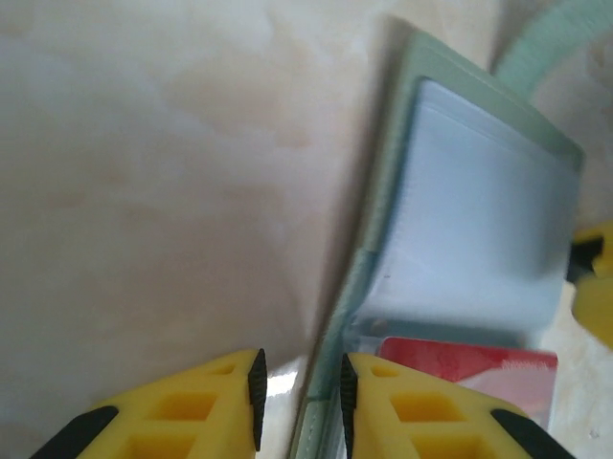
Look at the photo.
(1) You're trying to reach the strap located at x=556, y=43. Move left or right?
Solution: Right
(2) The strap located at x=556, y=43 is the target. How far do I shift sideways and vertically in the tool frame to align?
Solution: Right: 92mm, up: 74mm
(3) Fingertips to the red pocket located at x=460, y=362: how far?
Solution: 50mm
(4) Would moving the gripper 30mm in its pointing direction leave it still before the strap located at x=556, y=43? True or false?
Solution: True
